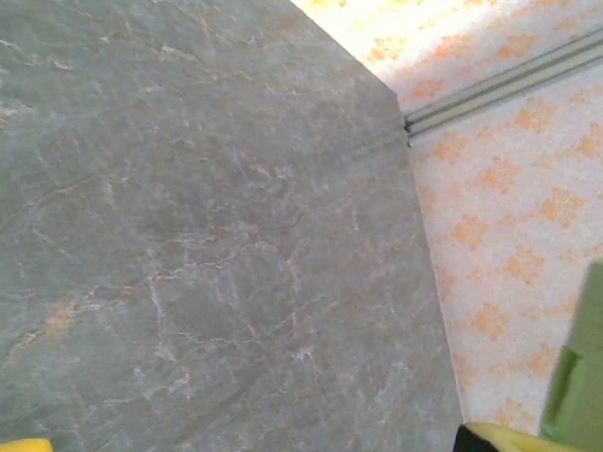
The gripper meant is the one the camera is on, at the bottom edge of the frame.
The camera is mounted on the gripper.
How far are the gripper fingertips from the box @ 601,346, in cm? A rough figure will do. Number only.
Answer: 6
